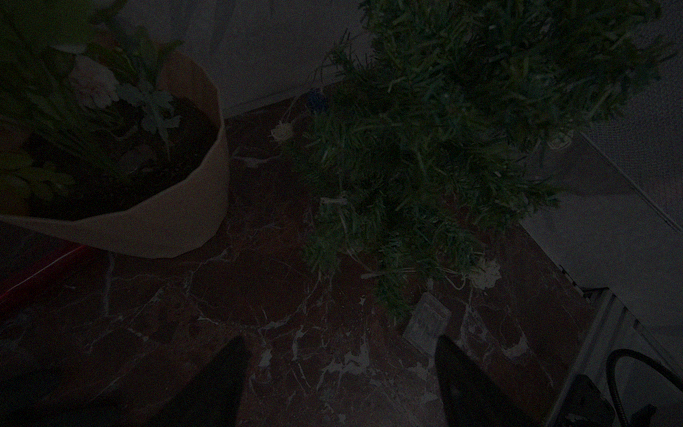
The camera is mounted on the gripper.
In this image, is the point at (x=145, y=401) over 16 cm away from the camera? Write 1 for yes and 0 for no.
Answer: 1
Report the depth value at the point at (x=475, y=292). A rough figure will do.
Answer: 44 cm
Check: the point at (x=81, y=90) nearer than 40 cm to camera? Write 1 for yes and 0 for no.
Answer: 1
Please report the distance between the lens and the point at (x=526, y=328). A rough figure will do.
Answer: 44 cm
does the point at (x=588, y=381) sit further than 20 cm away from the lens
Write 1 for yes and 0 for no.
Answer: 1
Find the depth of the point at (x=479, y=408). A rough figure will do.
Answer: 7 cm
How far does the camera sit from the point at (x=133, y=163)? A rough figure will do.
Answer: 26 cm
